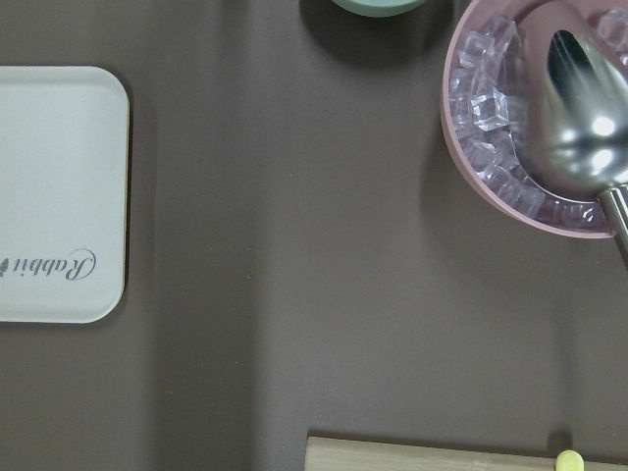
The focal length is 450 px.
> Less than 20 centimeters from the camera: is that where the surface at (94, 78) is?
No
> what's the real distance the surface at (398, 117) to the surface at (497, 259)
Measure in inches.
Approx. 6.0 inches
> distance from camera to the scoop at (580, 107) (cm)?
Approx. 29.9 centimeters
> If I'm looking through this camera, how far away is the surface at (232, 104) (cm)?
Approx. 40.6 centimeters
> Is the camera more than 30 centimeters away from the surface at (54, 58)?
Yes
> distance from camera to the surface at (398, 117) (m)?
Approx. 0.404 meters
